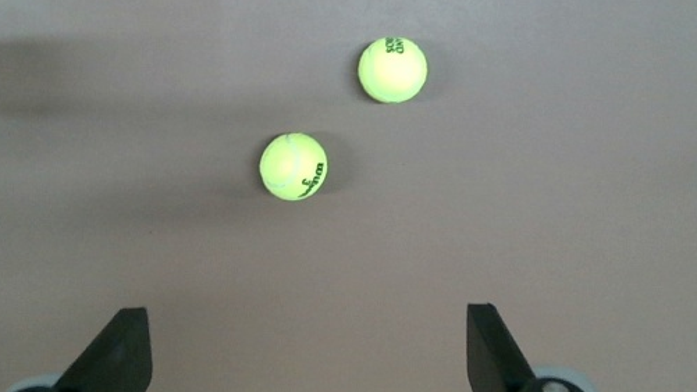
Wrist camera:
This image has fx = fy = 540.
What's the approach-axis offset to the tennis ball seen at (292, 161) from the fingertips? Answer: 35.9 centimetres along the approach axis.
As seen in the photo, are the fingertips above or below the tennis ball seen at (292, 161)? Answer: The fingertips appear below the tennis ball seen at (292, 161) in the photo.
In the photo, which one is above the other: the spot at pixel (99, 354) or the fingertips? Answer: The fingertips appear above the spot at pixel (99, 354) in the photo.
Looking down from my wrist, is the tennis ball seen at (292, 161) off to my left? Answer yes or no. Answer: Yes.
